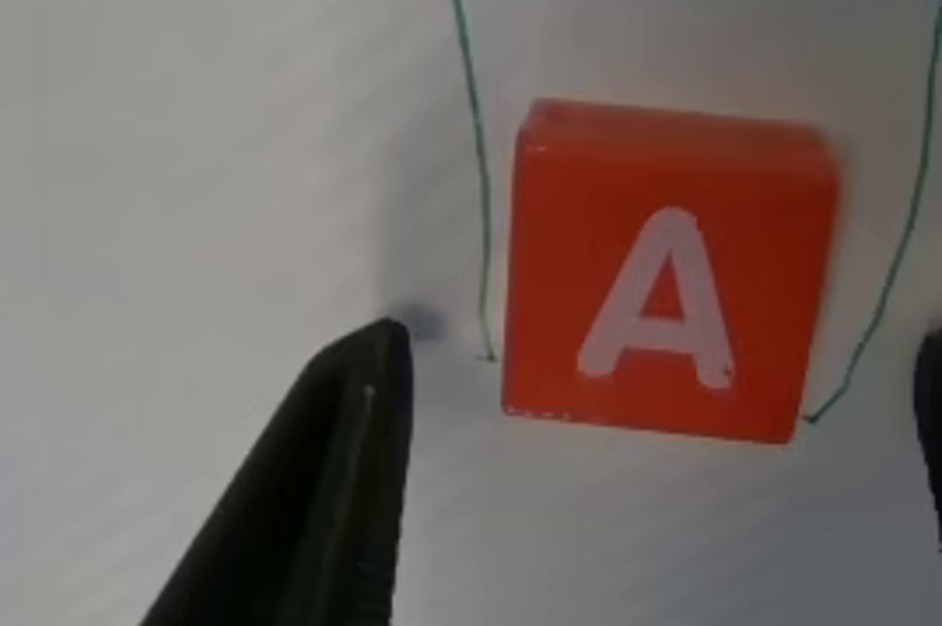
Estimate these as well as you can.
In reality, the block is 2.9 cm wide.
